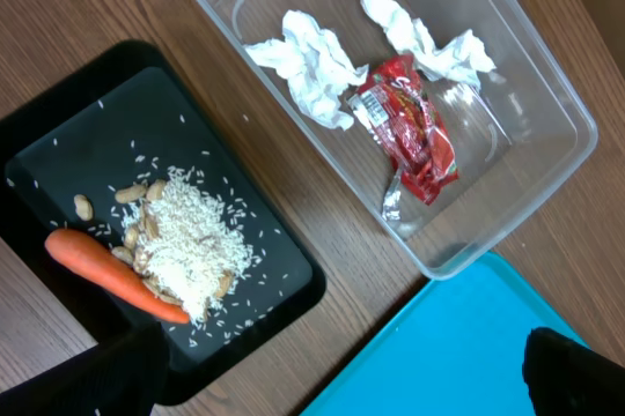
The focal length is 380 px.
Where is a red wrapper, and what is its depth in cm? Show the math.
Pixel: (390, 104)
Edges: (374, 71), (450, 182)
Span in pixels = sqrt((450 - 374)^2 + (182 - 71)^2) = 135 px
True span: about 12.5 cm
Depth = focal length * true span / span in pixels = 380 * 12.5 / 135 = 35.2 cm
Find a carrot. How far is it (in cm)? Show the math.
Pixel: (76, 250)
Edges: (51, 234), (185, 323)
Span in pixels = sqrt((185 - 51)^2 + (323 - 234)^2) = 161 px
True span: about 13.3 cm
Depth = focal length * true span / span in pixels = 380 * 13.3 / 161 = 31.4 cm
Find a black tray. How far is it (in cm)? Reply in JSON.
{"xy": [118, 114], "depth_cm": 33.0}
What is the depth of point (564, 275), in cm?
41.9
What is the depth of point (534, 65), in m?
0.300
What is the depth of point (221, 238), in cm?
34.9
